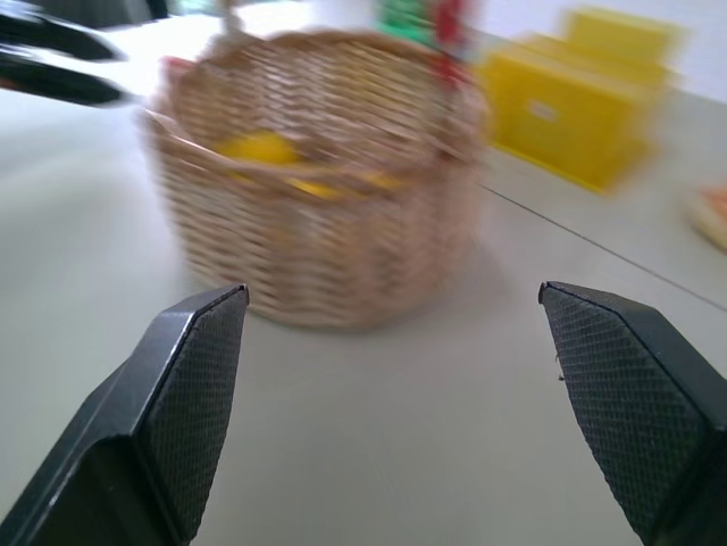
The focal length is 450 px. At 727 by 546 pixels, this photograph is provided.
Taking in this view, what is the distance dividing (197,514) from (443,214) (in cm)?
17.1

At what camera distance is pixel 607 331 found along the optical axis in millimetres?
77

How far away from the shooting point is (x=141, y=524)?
60 millimetres

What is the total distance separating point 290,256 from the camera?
209mm

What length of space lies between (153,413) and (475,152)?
0.183 m

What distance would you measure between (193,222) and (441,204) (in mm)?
126

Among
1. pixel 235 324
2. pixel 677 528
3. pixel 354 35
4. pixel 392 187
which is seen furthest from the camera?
pixel 354 35

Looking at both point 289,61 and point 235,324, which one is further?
point 289,61

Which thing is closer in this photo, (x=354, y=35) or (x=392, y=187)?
(x=392, y=187)

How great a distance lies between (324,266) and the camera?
21.1 cm

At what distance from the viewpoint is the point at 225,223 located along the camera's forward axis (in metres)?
0.210

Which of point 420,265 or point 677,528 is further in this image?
point 420,265

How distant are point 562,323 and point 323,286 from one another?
0.139 metres

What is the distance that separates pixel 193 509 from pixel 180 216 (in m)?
0.199

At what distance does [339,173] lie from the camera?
0.591 feet

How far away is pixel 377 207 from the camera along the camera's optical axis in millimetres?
190

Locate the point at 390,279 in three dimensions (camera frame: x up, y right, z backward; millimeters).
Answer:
(-3, 16, -223)

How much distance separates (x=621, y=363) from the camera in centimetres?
7.2

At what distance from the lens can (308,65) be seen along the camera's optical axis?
12.88 inches

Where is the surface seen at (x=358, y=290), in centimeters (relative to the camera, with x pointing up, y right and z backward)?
(-0.9, 0.0, -22.2)

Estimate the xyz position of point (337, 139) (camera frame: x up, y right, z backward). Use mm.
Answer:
(108, -16, -364)

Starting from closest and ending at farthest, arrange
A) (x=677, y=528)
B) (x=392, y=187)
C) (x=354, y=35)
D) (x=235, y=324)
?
(x=677, y=528) < (x=235, y=324) < (x=392, y=187) < (x=354, y=35)
